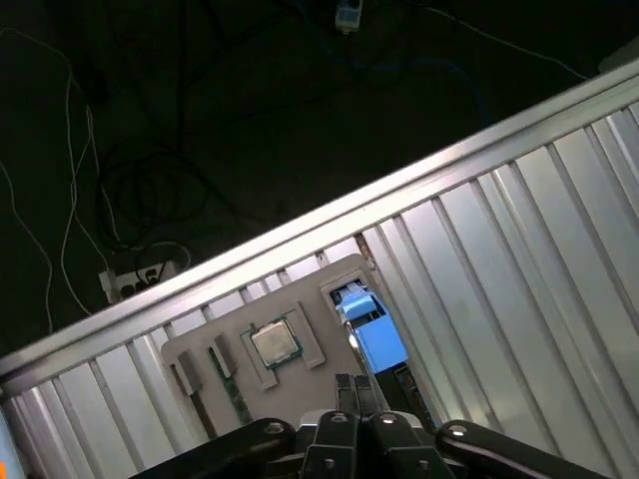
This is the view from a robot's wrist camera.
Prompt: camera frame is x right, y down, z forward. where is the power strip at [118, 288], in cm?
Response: (-60.0, 13.1, 117.1)

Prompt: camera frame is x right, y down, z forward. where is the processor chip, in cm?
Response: (-3.8, 8.8, 34.8)

